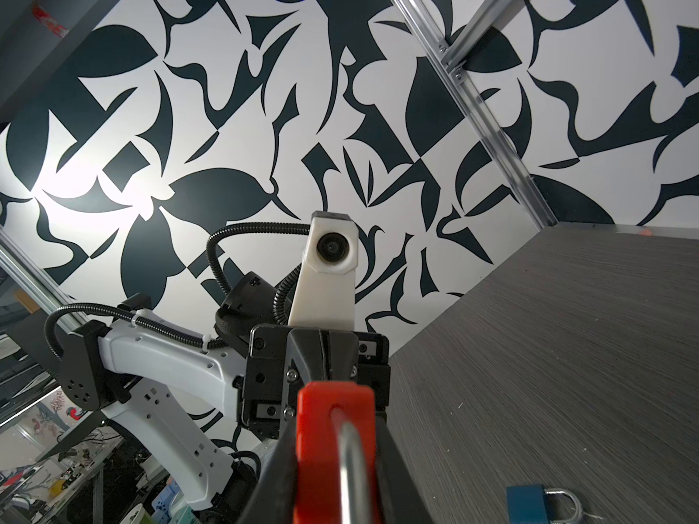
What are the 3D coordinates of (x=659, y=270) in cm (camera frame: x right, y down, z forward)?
(41.1, 1.1, 41.3)

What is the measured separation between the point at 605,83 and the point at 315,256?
50.5 cm

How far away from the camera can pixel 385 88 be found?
2.197 feet

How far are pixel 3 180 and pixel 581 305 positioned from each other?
1.180 meters

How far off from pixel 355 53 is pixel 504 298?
0.576 metres

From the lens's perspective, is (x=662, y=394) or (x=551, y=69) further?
(x=551, y=69)

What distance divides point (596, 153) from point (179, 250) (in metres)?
0.855

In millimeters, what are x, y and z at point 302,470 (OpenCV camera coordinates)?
(-12, 48, 71)

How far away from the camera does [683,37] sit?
33.8cm

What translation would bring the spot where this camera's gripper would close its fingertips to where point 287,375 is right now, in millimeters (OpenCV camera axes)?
(-34, 15, 87)

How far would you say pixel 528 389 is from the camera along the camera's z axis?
39.9 centimetres

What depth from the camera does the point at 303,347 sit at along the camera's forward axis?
171 millimetres

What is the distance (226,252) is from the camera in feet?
2.284

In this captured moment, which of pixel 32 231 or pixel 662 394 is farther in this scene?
pixel 32 231

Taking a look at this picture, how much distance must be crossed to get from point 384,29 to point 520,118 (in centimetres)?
33.9

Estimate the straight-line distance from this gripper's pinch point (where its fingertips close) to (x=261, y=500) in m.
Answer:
0.035

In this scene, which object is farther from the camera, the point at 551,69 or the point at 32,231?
the point at 32,231

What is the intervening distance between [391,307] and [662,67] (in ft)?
1.863

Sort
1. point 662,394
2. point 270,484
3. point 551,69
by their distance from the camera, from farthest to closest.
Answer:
point 551,69
point 662,394
point 270,484

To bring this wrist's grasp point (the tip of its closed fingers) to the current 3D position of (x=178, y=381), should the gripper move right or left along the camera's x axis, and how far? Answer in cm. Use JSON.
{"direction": "left", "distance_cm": 18.8}

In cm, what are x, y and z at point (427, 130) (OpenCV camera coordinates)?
(17.7, -28.4, 69.1)

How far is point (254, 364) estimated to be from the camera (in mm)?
192

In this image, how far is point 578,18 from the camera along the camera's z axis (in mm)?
407

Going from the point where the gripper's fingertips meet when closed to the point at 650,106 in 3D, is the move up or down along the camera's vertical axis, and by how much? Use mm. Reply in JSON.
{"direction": "up", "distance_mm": 241}

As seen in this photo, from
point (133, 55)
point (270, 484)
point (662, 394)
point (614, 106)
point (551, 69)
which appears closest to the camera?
point (270, 484)

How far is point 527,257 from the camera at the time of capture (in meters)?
0.631

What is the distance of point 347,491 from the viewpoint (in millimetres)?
64
